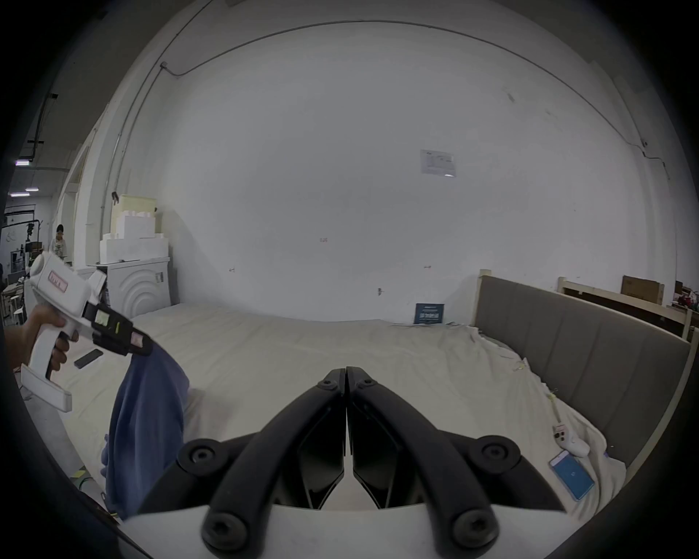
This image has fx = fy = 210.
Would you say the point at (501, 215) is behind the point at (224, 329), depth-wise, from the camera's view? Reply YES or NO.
YES

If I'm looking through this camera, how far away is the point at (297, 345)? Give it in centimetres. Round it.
The point at (297, 345) lies at roughly 83 centimeters from the camera.

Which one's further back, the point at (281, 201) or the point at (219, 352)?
Comparing the point at (281, 201) with the point at (219, 352), the object at greater depth is the point at (281, 201).

